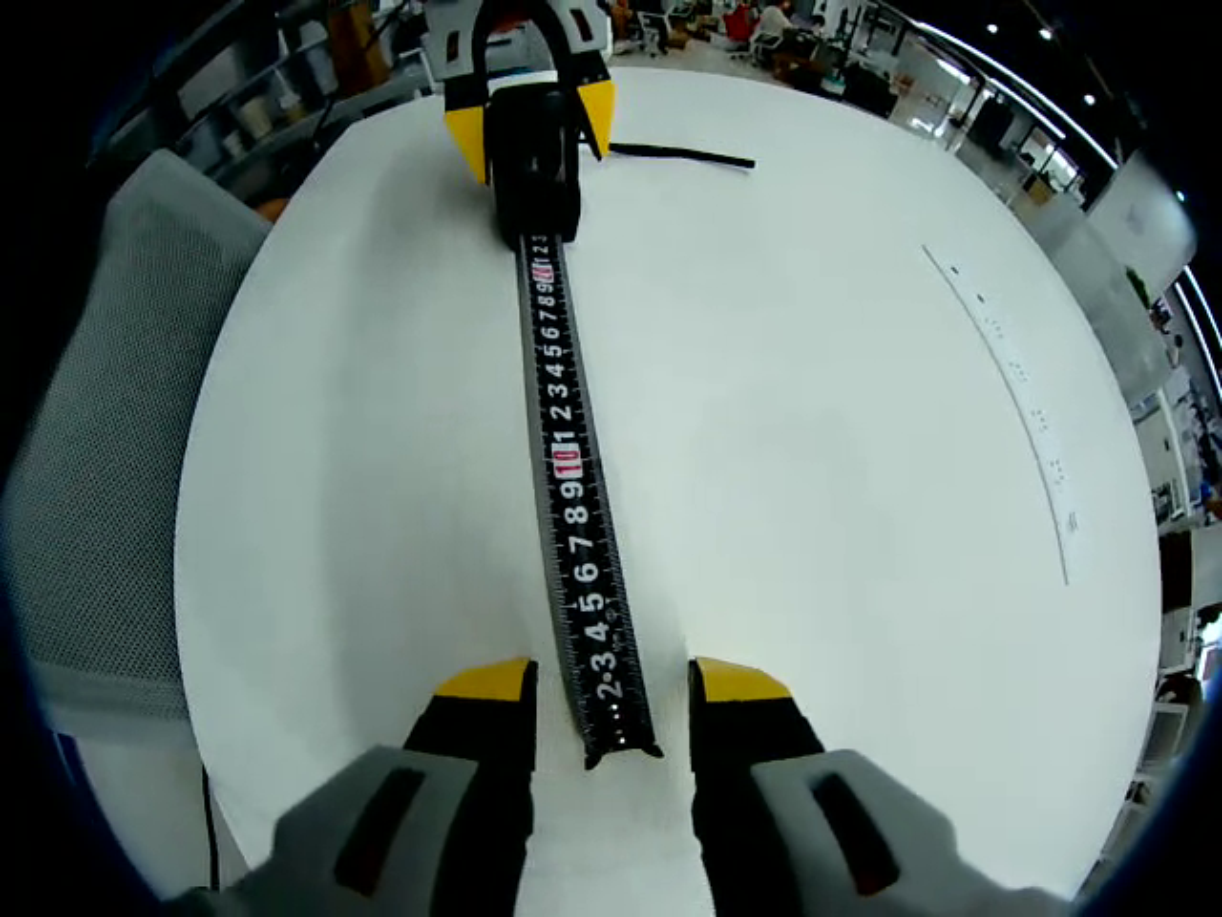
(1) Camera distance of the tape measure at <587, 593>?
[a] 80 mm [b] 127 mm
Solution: [b]
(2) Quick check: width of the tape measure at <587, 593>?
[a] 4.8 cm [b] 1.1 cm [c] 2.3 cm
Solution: [c]
